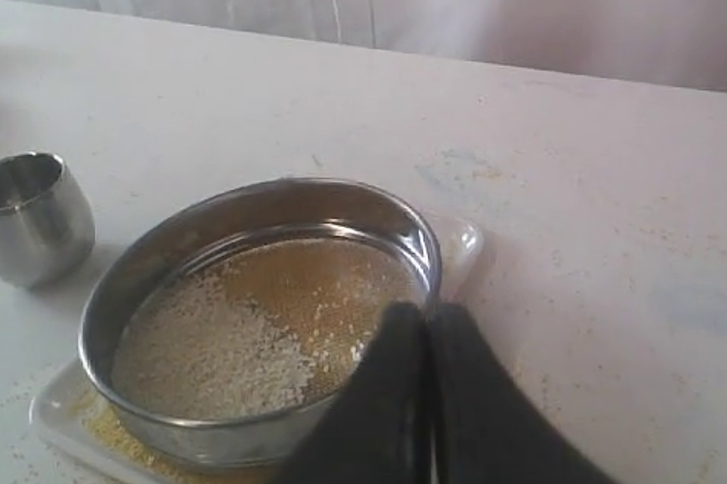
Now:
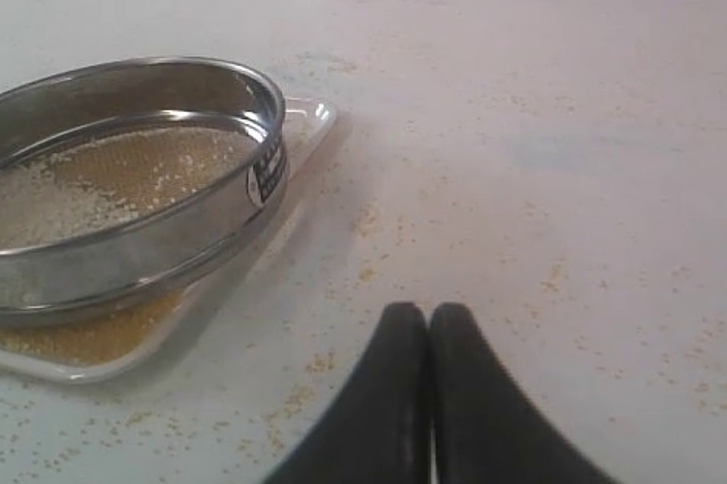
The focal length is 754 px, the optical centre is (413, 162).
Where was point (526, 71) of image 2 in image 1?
[676, 197]
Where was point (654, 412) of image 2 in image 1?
out of view
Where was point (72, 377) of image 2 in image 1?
out of view
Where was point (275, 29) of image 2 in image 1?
[422, 117]
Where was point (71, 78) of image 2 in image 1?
[244, 193]
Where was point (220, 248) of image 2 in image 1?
hidden
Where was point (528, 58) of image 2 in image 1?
[678, 180]
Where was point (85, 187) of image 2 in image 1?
[252, 307]
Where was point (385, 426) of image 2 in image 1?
on the gripper
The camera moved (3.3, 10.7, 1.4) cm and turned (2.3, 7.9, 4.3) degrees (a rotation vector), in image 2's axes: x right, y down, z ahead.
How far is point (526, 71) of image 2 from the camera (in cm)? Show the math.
In image 1: (676, 197)
Lens distortion: small
Corrected for the turn = (676, 197) rotated by (-2.3, -7.9, -4.3) degrees = (567, 210)
Parallax in y = 210 - 71 = 139 px
Pixels from centre = 210 - 162 = 48 px
Depth = (focal length * move down - pixels from centre * move ahead) / parallax = (754 * 10.7 - 48 * 1.4) / 139 = (8067.8 - 67.2) / 139 = 8000.6 / 139 = 57.6 cm
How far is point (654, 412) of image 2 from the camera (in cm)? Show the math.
In image 1: out of view, so can't triangulate
Estimated depth ≈ 31.0 cm
